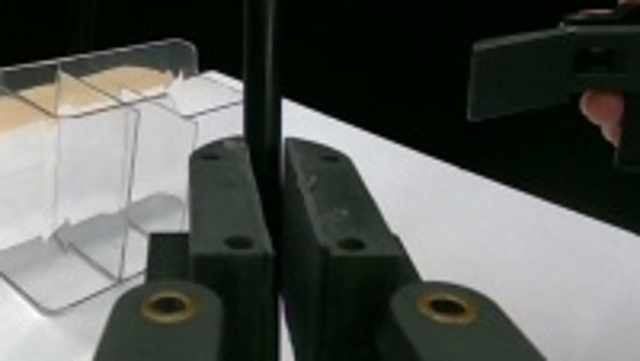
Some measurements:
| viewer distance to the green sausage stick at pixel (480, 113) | No green sausage stick visible. |
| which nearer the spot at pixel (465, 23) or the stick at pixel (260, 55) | The stick at pixel (260, 55). |
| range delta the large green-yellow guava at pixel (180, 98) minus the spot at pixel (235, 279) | No large green-yellow guava in this image. |
